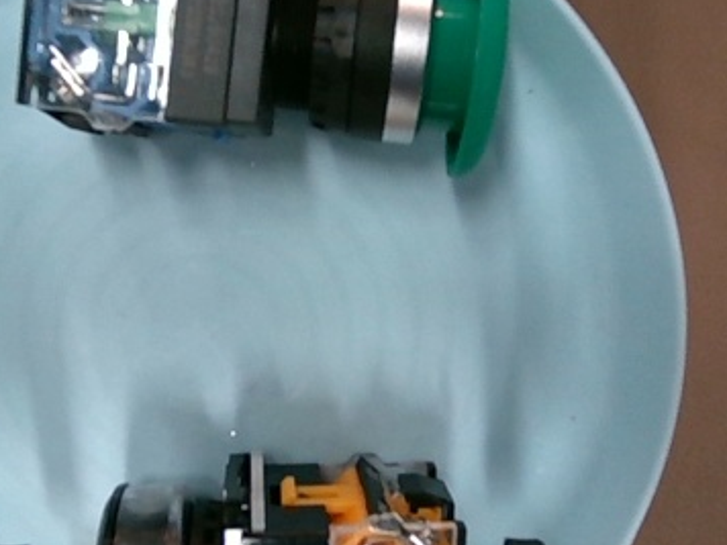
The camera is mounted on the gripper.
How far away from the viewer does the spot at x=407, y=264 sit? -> 0.163 m.
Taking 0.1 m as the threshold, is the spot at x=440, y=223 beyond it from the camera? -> Yes.
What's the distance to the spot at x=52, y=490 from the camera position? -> 0.165 m.
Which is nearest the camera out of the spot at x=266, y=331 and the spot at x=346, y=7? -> The spot at x=346, y=7.
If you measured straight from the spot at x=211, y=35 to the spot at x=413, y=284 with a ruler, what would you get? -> 0.066 m.
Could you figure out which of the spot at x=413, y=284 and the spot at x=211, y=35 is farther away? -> The spot at x=413, y=284.
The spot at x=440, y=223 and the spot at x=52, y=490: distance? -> 0.099 m.
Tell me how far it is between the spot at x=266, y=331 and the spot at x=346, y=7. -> 0.068 m.
